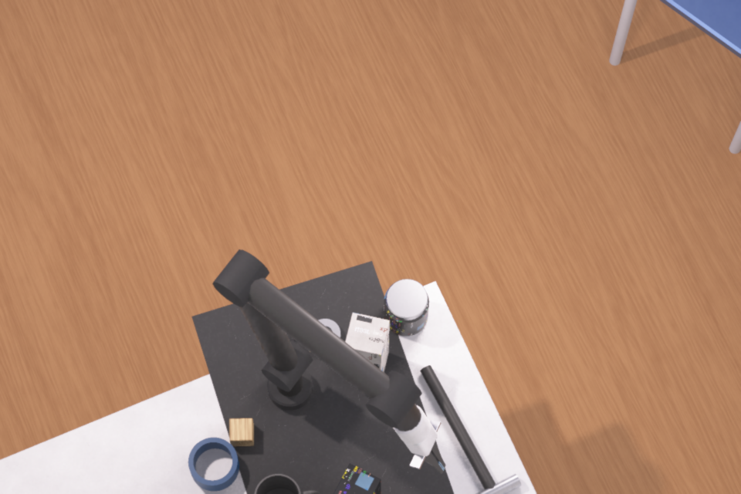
Of the cube at pixel 241,432 and the surface at 53,320, the more remote from the camera is the surface at 53,320.
In the comparison between the surface at 350,8 and the surface at 400,411, the closer to the camera is the surface at 400,411.
Looking through the camera, the jar at pixel 406,307 is about 11.8 feet away.
